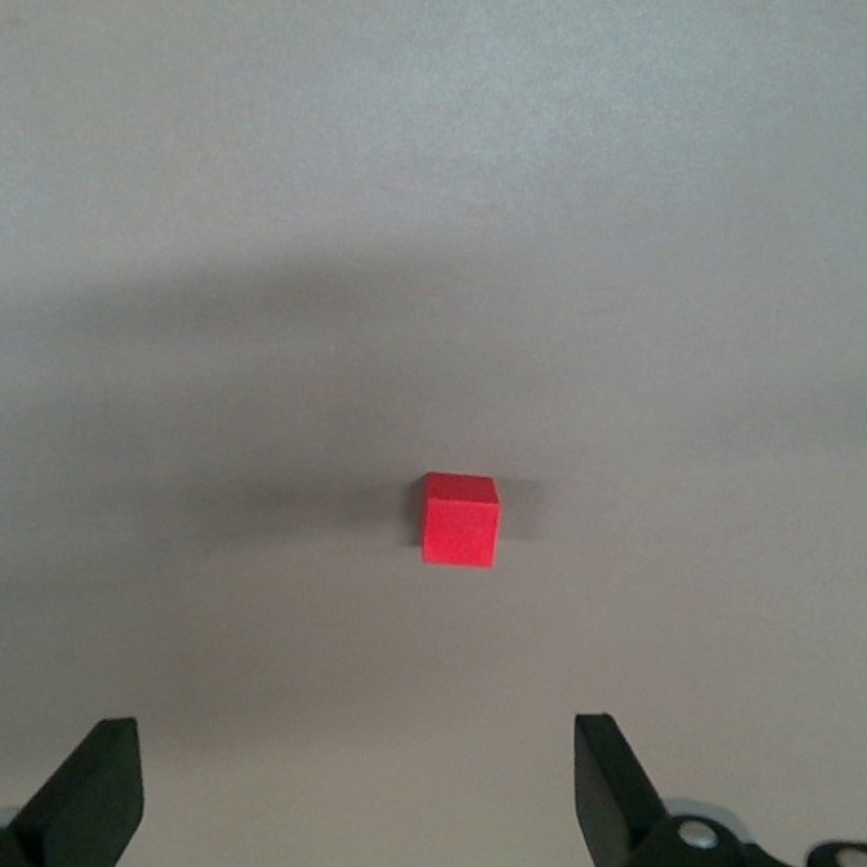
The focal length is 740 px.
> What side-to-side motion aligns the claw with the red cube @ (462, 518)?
4.0cm to the right.
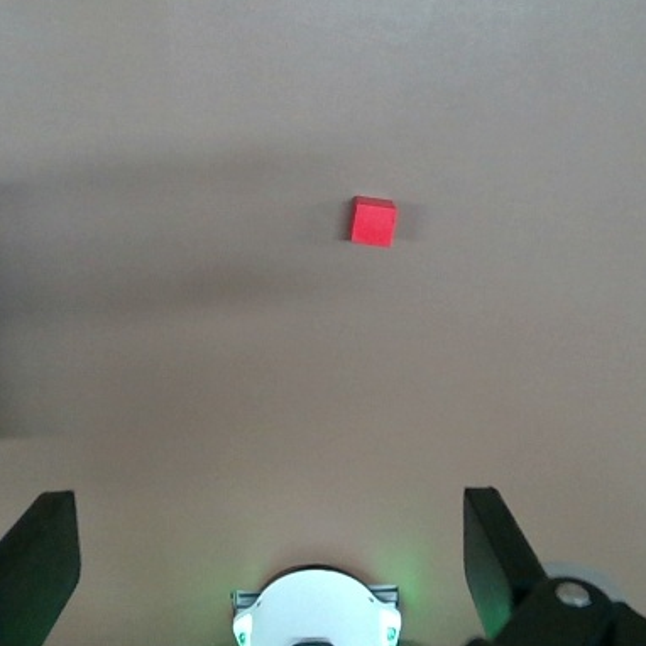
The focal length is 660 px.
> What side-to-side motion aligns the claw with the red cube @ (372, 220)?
6.5cm to the right.
